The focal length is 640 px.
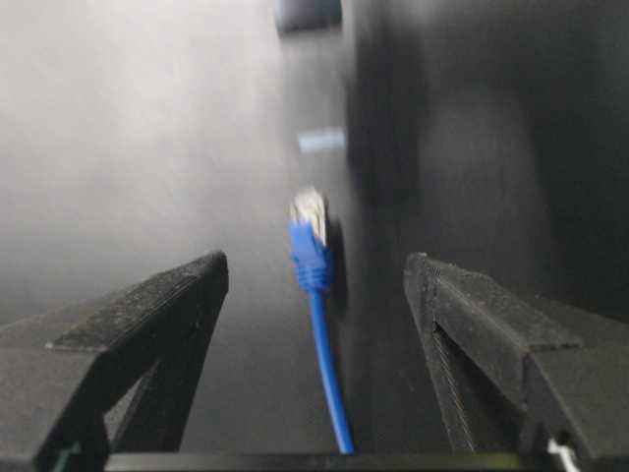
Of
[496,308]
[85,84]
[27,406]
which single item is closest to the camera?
[27,406]

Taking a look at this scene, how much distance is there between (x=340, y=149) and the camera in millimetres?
238

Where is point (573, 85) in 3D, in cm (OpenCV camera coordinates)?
(9.5, -5.8, 23.1)

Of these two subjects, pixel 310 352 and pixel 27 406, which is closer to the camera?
pixel 27 406

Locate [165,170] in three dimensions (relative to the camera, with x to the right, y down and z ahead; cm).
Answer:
(-5.6, -2.9, 24.7)

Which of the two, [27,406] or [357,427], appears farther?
[357,427]

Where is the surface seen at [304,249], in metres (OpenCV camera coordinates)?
(-0.002, 0.001, 0.210)

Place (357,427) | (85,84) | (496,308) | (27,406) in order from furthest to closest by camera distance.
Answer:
(85,84), (357,427), (496,308), (27,406)

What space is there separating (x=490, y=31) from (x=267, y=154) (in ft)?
0.319

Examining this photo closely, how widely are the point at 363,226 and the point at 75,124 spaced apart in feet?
0.418

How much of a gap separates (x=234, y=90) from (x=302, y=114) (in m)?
0.031

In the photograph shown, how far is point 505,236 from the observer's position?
0.711ft

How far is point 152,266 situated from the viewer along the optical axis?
23.5cm

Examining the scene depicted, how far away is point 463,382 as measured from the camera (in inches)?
4.92

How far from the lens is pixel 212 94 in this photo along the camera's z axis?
10.04 inches

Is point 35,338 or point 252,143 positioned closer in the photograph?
point 35,338

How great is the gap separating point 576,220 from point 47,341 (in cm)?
18.1

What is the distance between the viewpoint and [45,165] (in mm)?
256

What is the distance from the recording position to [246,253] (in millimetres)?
230

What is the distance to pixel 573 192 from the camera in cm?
21.8

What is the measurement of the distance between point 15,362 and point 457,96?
19.5cm

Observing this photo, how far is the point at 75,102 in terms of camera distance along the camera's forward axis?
26.5 centimetres

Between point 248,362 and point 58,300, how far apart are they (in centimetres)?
7.7
